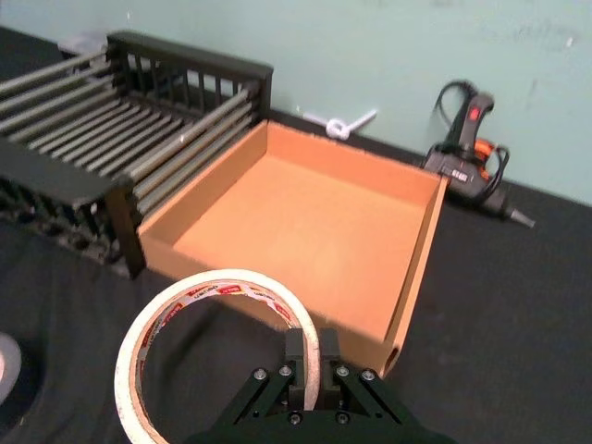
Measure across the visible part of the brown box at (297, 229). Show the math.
Physical size ~ 20.0 cm
Endpoints: (187, 185), (420, 279)
Size in pixels = sqrt((420 - 187)**2 + (279 - 185)**2) = 251 px
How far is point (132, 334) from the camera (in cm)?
17.2
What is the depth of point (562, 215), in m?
0.38
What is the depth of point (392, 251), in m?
0.33
